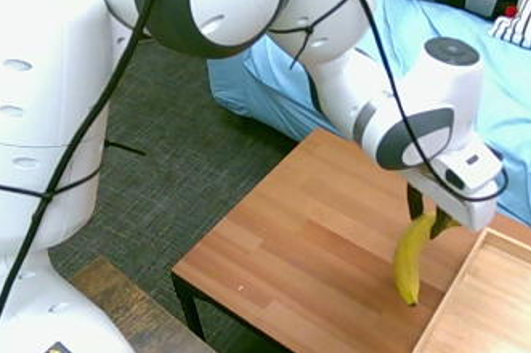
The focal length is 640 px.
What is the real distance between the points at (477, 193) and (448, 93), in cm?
16.1
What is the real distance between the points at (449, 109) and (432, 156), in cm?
6.0
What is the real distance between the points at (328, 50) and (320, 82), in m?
0.212
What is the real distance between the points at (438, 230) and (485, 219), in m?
0.118
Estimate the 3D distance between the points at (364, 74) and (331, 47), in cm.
24.0
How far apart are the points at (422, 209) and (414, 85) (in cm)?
30.8
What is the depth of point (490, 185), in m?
0.865
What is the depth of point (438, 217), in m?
0.970
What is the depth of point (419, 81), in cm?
76.3
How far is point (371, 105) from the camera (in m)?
0.773
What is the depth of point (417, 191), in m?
0.983
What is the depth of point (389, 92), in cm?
77.6
